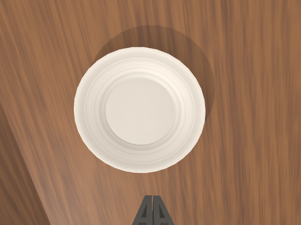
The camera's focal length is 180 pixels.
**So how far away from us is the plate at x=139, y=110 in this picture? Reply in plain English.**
The plate at x=139, y=110 sits about 23.8 cm away.

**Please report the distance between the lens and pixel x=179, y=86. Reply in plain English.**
Depth: 22.1 cm.

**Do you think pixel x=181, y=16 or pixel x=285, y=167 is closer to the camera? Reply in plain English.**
Should be pixel x=181, y=16.

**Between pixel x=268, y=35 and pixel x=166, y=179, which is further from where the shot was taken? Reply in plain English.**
Pixel x=166, y=179, I'd say.

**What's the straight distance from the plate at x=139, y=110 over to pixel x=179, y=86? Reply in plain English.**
That's roughly 5.9 cm.

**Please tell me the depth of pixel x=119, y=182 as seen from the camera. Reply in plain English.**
I'd say 27.4 cm.

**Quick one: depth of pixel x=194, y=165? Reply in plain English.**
About 26.4 cm from the camera.

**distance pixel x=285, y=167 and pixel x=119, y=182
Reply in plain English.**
About 24.0 cm.

